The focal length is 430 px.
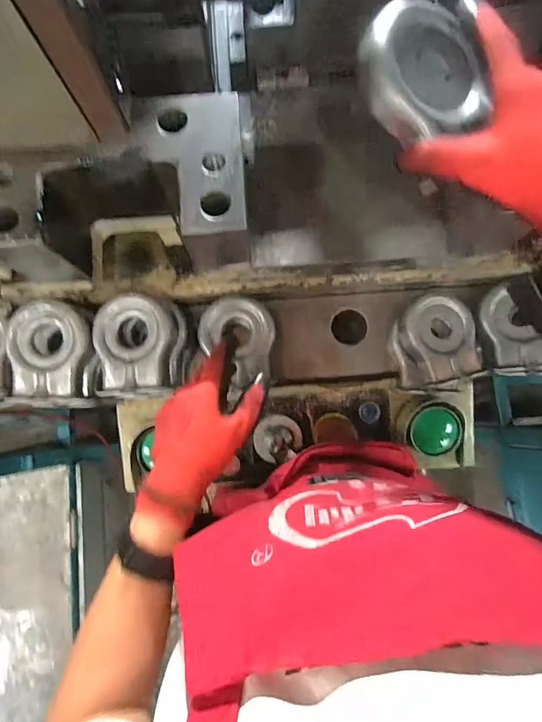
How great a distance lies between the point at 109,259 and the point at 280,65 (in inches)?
12.19

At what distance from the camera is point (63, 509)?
3.121 ft

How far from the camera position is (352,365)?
0.590 m

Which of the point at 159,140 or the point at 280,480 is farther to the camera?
the point at 280,480

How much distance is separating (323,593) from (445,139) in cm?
28.5

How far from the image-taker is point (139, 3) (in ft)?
1.299

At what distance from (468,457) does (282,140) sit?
1.573 ft

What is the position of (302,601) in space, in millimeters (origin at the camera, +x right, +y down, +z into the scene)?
(17, 129, 228)

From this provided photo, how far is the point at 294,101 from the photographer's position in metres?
0.459

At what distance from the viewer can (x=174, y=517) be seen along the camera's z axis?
1.150ft

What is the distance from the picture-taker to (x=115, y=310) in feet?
1.670

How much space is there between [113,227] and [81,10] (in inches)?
13.56

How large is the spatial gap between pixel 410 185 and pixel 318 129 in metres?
0.119

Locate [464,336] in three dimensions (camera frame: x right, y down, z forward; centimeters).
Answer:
(24.9, -3.2, 54.8)

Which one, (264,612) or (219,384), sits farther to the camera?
(219,384)

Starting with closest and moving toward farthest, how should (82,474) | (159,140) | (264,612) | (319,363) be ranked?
(264,612) → (159,140) → (319,363) → (82,474)

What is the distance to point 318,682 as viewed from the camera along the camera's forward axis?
0.197 meters

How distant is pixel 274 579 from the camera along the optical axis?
0.243 m

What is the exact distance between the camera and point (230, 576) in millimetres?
251

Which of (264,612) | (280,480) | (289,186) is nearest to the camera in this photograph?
(264,612)

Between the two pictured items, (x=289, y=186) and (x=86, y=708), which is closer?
(x=86, y=708)

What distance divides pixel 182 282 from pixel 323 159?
22.9 cm

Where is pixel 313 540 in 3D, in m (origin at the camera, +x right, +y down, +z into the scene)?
(0.027, 0.111, 0.265)
